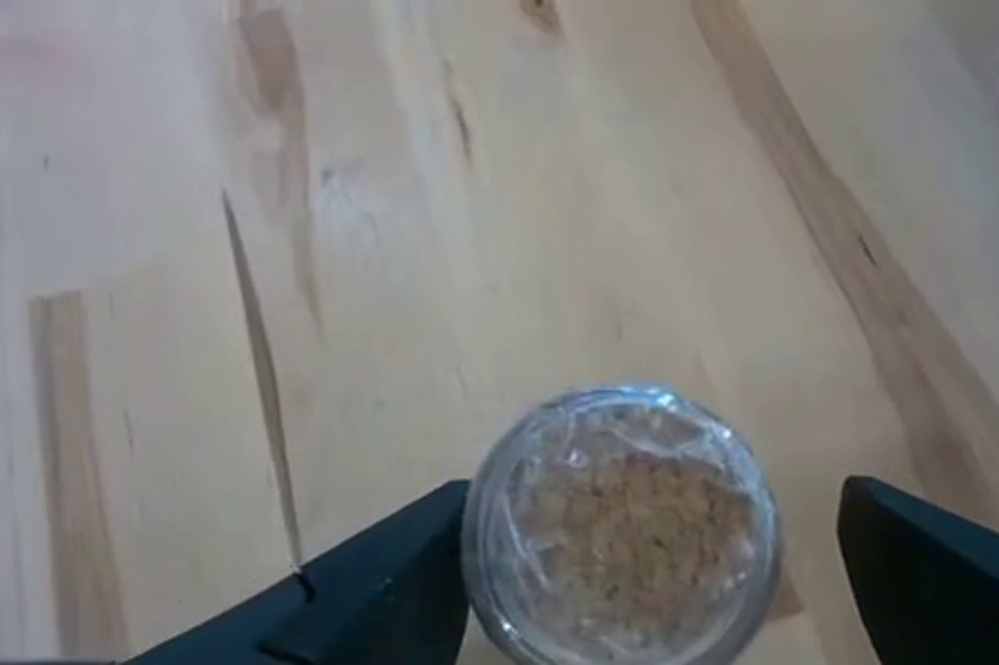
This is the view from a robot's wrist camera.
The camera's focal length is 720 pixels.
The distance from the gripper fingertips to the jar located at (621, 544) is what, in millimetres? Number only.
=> 30
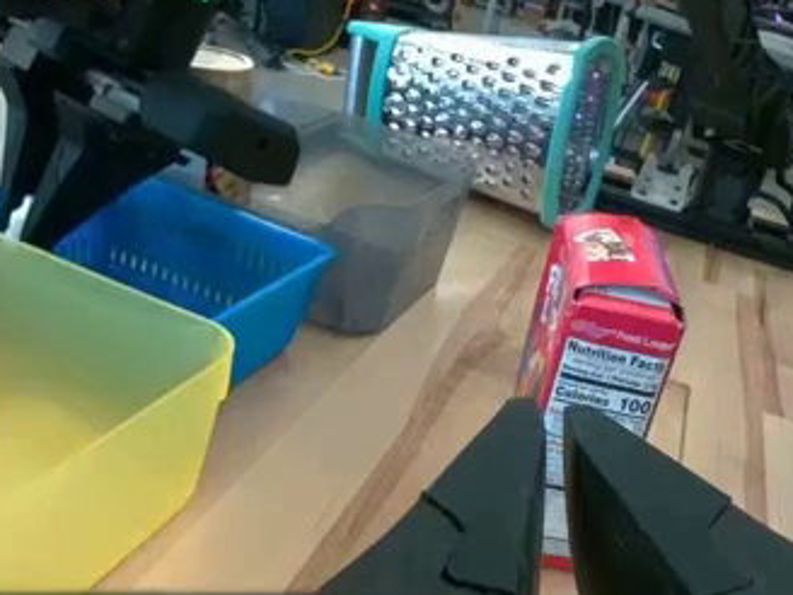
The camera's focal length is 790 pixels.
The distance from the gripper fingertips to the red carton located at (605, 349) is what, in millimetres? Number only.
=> 169
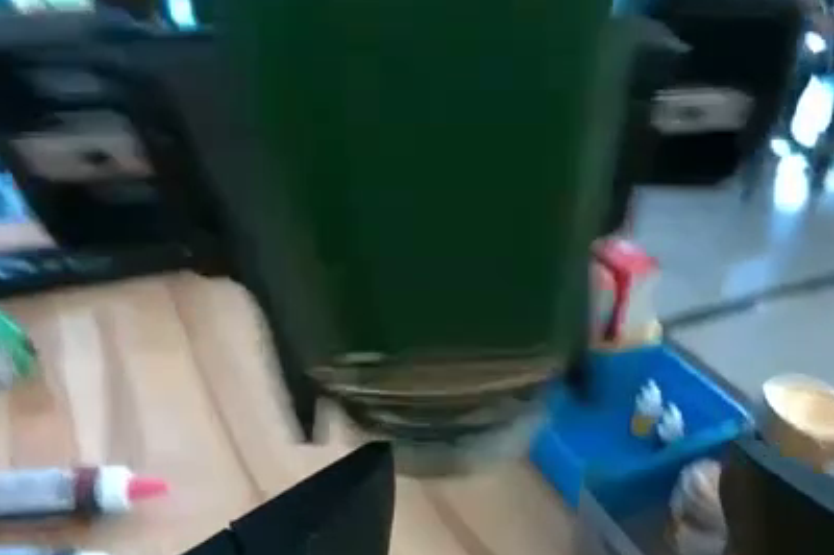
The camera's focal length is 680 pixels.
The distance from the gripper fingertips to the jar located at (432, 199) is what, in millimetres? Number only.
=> 50
